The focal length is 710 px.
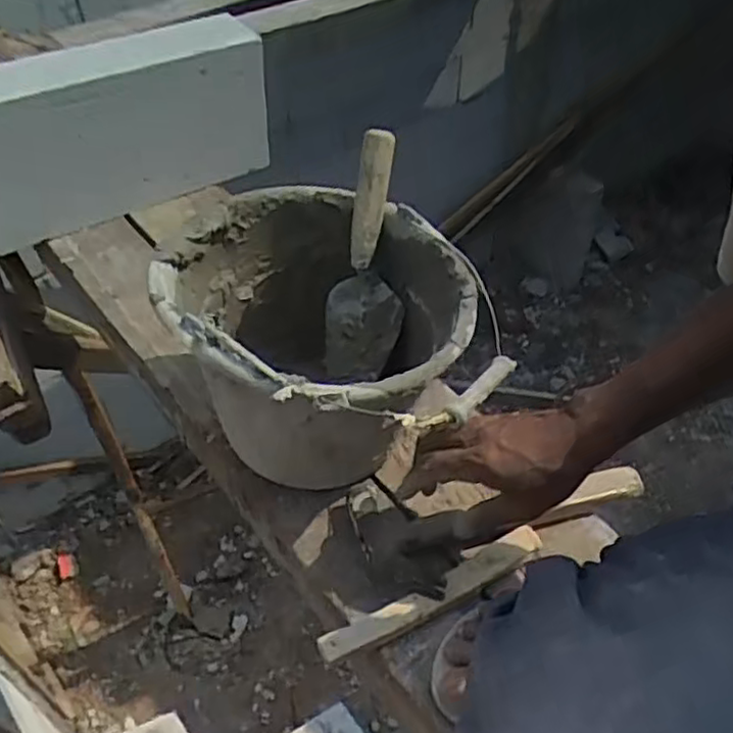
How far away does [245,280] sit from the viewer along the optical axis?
76.1 centimetres

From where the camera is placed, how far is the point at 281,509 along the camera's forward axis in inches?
27.94

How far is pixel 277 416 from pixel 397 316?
206mm

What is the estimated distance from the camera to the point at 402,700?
604mm

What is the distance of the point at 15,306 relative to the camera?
1509mm

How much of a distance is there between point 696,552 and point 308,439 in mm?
385

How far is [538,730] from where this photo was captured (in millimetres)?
205

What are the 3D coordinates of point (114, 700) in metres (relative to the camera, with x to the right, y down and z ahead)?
(-0.894, 1.188, 2.532)

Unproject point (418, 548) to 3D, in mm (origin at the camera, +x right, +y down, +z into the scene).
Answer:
(47, 167, 654)

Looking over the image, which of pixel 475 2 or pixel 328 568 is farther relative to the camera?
pixel 475 2

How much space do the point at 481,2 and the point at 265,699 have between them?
253.1cm

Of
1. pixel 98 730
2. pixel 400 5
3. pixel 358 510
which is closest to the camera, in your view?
pixel 358 510

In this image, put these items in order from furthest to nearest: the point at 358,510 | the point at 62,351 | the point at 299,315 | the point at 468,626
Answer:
the point at 62,351 → the point at 299,315 → the point at 358,510 → the point at 468,626

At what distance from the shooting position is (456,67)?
2.66 metres

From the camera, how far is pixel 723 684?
0.640 feet

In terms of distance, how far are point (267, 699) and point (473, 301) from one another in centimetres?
224.5

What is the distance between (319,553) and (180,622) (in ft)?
7.41

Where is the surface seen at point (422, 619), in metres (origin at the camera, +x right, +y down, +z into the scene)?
(0.049, 0.222, 0.625)

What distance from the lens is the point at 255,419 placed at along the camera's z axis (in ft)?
2.00

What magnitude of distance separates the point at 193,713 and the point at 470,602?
214.5cm

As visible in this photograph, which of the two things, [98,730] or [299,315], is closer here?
[299,315]

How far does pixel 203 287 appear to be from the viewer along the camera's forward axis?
0.72 m

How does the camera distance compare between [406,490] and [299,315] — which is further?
[299,315]
